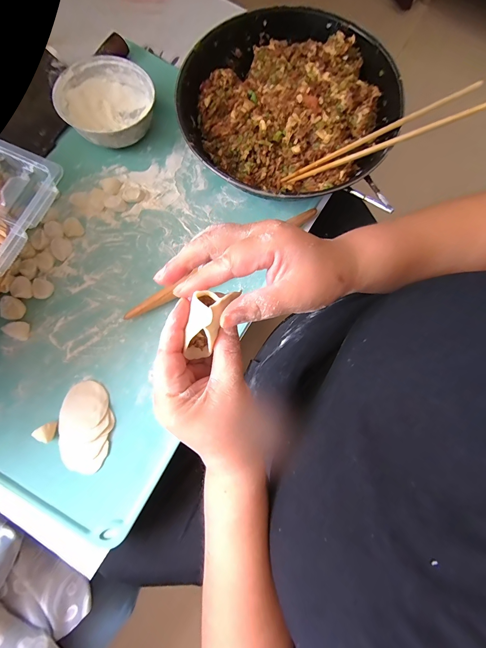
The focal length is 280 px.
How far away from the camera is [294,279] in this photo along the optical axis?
18.7 cm

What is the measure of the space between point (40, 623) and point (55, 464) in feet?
0.94

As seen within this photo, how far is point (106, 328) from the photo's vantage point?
15.89 inches

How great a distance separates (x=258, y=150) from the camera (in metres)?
0.41

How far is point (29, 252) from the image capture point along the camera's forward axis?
414mm

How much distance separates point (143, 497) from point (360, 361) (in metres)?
0.33

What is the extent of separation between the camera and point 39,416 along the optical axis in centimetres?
37.4

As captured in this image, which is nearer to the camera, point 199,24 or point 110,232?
point 110,232

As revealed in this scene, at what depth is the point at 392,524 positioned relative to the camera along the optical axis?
0.475 feet

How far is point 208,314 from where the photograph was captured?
0.19 m

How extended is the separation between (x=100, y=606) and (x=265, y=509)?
49.5 centimetres

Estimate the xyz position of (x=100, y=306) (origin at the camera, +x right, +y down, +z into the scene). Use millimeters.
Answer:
(-208, -25, 408)

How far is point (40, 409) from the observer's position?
377 mm

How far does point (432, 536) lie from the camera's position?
13.5 centimetres

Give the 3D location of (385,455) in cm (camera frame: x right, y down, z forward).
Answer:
(8.3, 7.7, 16.4)

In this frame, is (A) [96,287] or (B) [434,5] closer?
(A) [96,287]

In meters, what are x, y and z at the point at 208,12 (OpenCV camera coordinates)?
(-0.069, -0.615, 0.553)

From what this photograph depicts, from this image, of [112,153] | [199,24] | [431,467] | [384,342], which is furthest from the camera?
[199,24]

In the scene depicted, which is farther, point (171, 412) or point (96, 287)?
point (96, 287)

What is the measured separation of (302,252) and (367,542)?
16.8 centimetres

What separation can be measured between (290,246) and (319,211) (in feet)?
1.03

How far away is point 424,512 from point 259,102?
0.51m

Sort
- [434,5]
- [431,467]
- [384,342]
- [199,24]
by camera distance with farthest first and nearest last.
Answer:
[434,5] → [199,24] → [384,342] → [431,467]
